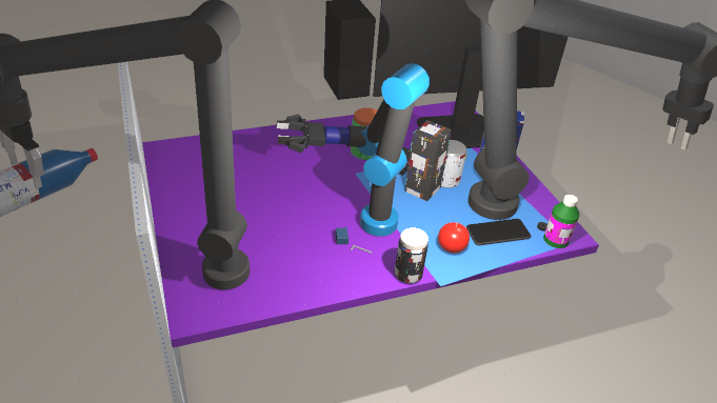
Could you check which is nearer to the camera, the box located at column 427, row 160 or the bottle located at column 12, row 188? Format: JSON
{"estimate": "bottle"}

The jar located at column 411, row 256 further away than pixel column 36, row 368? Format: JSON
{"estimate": false}

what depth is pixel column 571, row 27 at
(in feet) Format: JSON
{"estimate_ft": 4.2}

